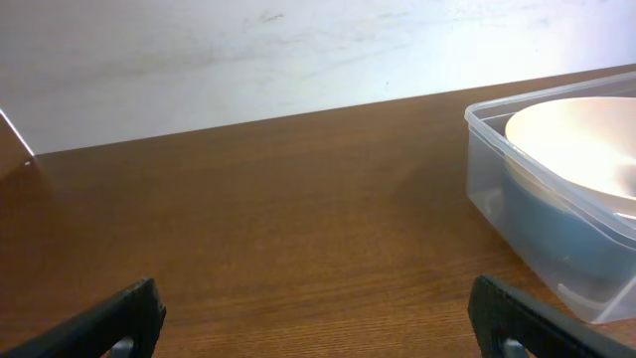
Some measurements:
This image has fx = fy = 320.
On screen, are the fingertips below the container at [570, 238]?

Yes

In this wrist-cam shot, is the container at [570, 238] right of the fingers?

Yes

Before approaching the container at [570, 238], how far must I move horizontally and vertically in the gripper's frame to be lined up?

17.0 cm to the right / 5.8 cm down

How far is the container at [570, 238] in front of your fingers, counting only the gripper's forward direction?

Approximately 10.5 cm

